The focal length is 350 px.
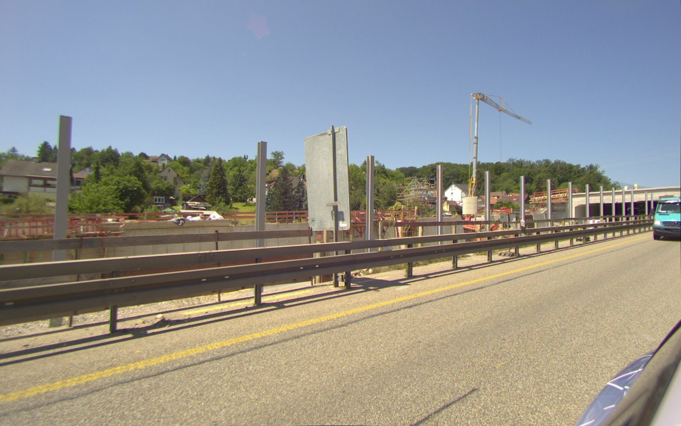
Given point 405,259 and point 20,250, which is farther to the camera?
point 405,259

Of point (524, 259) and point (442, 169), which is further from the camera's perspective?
point (442, 169)

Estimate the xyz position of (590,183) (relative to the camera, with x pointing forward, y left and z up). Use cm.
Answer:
(3386, -2447, 234)

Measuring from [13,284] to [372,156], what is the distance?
1194 centimetres

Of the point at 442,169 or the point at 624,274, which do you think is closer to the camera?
the point at 624,274

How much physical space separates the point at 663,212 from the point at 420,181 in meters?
43.6

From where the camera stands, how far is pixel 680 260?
10735mm

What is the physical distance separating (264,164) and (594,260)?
10577mm

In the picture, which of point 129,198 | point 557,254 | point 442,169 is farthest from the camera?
point 129,198

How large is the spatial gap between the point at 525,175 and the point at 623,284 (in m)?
18.7

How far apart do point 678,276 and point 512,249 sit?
4631 mm

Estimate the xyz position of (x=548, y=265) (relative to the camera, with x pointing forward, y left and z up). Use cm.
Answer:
(986, -596, -151)

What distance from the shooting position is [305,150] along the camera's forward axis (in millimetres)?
7774

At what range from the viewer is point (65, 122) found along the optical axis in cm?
799

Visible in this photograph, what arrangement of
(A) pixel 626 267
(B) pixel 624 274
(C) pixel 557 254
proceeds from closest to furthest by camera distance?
1. (B) pixel 624 274
2. (A) pixel 626 267
3. (C) pixel 557 254

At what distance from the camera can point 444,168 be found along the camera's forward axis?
17733 millimetres

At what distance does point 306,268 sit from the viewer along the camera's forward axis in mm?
36496

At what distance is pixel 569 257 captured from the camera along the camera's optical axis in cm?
1135

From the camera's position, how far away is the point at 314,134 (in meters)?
7.71

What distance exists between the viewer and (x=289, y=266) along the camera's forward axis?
116ft

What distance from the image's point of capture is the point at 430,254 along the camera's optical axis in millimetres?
8253

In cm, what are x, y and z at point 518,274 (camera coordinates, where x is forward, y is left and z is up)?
(845, -437, -151)

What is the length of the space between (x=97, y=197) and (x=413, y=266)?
61.4 meters
